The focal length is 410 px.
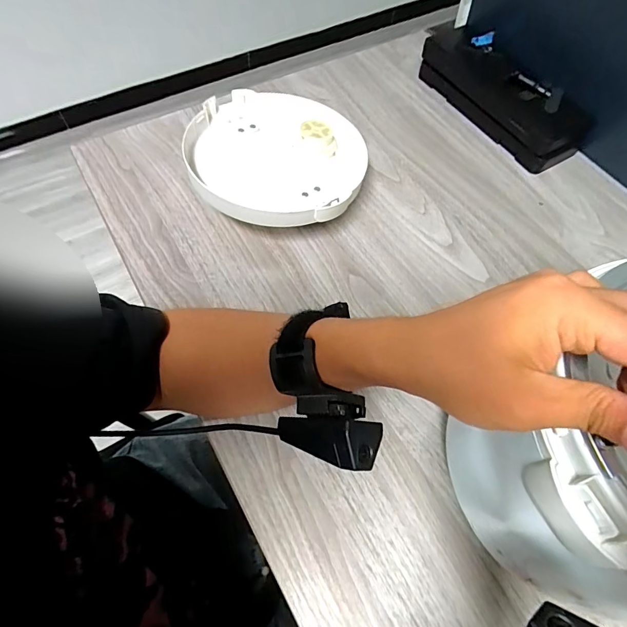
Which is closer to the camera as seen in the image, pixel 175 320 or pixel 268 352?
pixel 268 352

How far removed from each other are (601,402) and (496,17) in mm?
643

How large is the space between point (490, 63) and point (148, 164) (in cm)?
48.6

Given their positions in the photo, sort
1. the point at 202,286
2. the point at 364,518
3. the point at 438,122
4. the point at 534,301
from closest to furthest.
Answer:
the point at 534,301 < the point at 364,518 < the point at 202,286 < the point at 438,122

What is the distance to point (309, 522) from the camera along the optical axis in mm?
335

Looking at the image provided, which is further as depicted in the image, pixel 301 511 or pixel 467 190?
pixel 467 190

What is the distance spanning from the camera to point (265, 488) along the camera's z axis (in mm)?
346

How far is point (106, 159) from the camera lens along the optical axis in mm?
513

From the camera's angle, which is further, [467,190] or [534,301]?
[467,190]

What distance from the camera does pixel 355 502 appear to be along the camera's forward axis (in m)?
0.344

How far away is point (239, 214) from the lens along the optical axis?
0.413 metres

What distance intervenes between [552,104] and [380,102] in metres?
0.221

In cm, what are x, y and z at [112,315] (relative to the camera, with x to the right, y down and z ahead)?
(-15.0, 0.2, 30.4)

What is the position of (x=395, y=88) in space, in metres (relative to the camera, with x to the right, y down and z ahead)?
(0.120, -0.331, 0.600)

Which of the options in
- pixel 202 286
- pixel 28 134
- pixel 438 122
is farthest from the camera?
pixel 28 134

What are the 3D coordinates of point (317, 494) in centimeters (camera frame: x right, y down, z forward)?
(0.4, 15.3, 34.5)

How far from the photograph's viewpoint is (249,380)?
0.884 feet

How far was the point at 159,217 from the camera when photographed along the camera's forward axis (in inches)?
18.73

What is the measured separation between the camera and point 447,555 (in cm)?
32.9

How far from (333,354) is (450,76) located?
0.557 meters

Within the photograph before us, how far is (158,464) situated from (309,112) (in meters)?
0.464

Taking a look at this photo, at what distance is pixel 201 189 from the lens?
41.0cm

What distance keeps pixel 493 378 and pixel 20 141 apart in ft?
6.285
